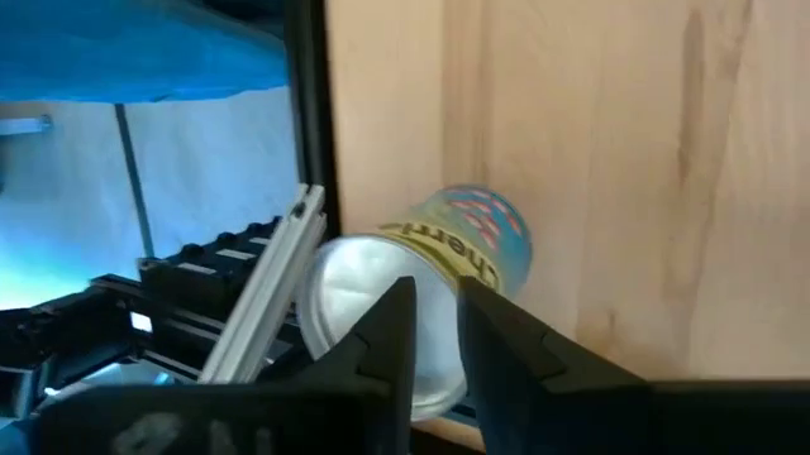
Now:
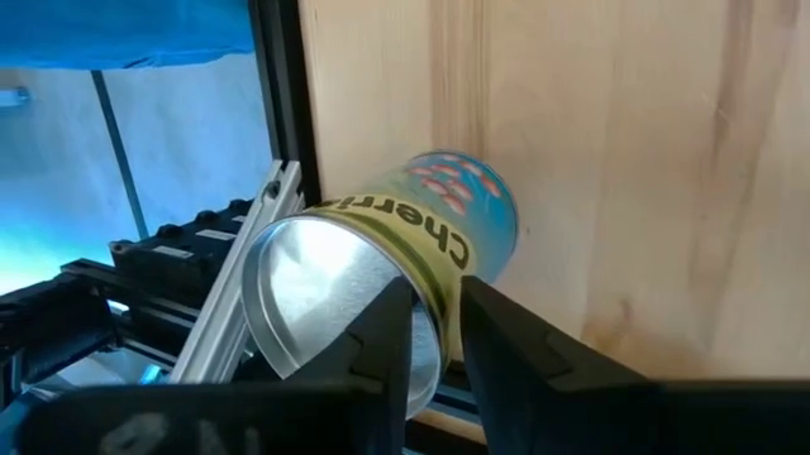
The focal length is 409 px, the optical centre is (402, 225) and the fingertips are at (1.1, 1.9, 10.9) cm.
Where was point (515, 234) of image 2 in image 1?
[529, 265]
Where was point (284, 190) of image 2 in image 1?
[308, 211]
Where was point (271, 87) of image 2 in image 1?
[301, 120]
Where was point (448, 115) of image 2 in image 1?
[456, 155]
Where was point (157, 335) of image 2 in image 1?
[177, 347]
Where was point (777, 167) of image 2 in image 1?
[731, 195]
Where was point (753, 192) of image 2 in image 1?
[714, 217]
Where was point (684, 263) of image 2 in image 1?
[659, 279]
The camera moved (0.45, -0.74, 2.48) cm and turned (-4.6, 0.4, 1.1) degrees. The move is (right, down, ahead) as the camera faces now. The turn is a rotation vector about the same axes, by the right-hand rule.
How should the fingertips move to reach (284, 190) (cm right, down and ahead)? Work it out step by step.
Same point in image 1: (308, 211)
Lens distortion: small
With the camera's turn undone = (308, 211) rotated by (4.6, -0.4, -1.1) degrees = (304, 180)
Parallax in x = 304 − 284 = 20 px
Pixels from centre = 304 − 402 = -98 px
Depth = (focal length × move right − pixels from centre × move ahead) ÷ parallax = (409 × 0.45 − (-98) × 2.48) ÷ 20 = (184.05 − (-243.04)) ÷ 20 = 427.09 ÷ 20 = 21.4 cm
Right of the camera = (x − centre x) × depth ÷ focal length = (284 − 402) × 21.4 ÷ 409 = -6.2 cm
Down from the camera = (y − centre y) × depth ÷ focal length = (190 − 225) × 21.4 ÷ 409 = -1.8 cm
Offset = (right, down, depth) − fingertips = (-6.2, -1.8, 21.4) − (1.1, 1.9, 10.9) = (-7.3, -3.7, 10.5) cm
If I closed now, would that point be between the fingertips? no
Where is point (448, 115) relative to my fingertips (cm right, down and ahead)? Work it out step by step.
Same point in image 1: (456, 155)
Lens distortion: small
With the camera's turn undone = (456, 155) rotated by (4.6, -0.4, -1.1) degrees = (452, 120)
Parallax in y = 120 − 115 = 5 px, too small to triangulate
Estimated depth ≈ 16.8 cm
Right of the camera = (x − centre x) × depth ÷ focal length = (448 − 402) × 16.8 ÷ 409 = 1.9 cm
Down from the camera = (y − centre y) × depth ÷ focal length = (115 − 225) × 16.8 ÷ 409 = -4.5 cm
Offset = (right, down, depth) − fingertips = (1.9, -4.5, 16.8) − (1.1, 1.9, 10.9) = (0.8, -6.4, 5.9) cm
If I closed now, would that point be between the fingertips? no
